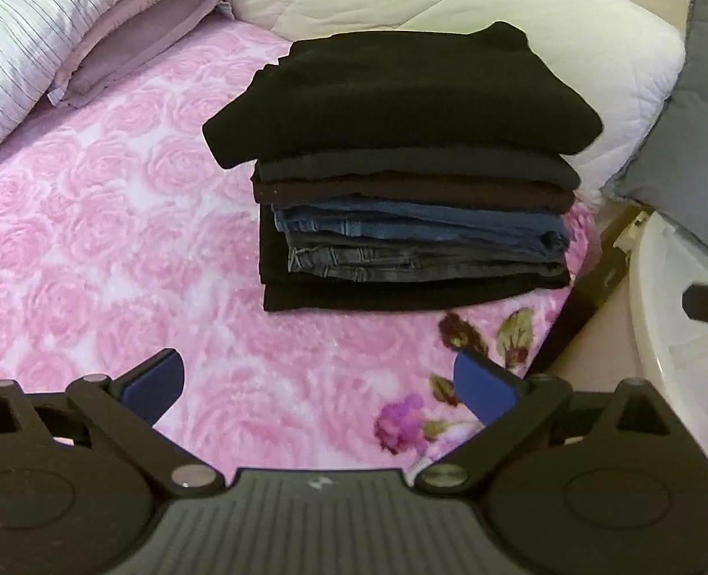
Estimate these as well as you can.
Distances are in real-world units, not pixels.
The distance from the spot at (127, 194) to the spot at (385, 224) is 37.9 cm.
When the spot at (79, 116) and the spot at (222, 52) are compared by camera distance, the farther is the spot at (222, 52).
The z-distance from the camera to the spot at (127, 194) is 52.9 cm.
